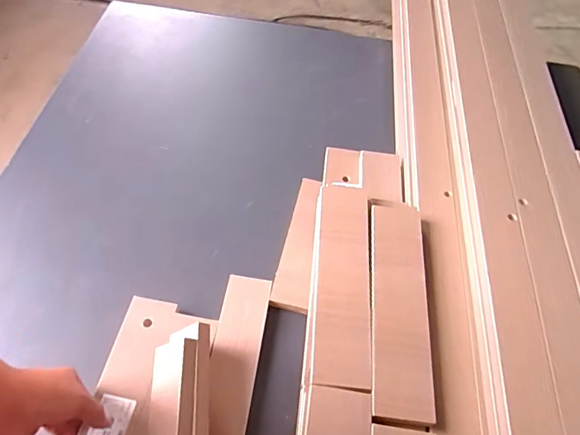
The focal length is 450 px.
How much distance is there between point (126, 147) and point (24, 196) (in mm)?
179

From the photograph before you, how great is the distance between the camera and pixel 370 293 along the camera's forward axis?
486 mm

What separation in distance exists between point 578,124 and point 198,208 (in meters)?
0.835

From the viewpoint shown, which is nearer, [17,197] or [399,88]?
[17,197]

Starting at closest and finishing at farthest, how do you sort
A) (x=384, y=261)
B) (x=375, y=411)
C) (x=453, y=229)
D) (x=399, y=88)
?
(x=375, y=411), (x=384, y=261), (x=453, y=229), (x=399, y=88)

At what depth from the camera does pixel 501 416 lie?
18.58 inches

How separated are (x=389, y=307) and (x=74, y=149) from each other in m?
0.604

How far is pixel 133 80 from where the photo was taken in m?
0.894

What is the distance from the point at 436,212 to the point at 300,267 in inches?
7.84

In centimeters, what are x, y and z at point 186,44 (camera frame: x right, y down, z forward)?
(-22.0, -37.0, 95.4)

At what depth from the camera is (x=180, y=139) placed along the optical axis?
799 millimetres

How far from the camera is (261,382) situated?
0.576 metres

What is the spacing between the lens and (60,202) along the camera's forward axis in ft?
2.345

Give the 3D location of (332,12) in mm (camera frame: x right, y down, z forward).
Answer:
(177, -850, 1852)

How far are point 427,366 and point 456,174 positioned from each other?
0.285 meters

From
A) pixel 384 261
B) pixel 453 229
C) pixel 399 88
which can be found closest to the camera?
pixel 384 261

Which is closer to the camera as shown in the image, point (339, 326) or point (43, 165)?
point (339, 326)

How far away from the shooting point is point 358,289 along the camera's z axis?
486 mm

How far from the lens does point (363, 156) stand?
0.682 metres

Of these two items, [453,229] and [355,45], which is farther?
[355,45]

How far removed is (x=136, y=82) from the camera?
35.07 inches

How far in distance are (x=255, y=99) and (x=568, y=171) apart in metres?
0.516

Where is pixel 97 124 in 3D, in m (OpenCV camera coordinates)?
(-0.350, -0.170, 0.814)
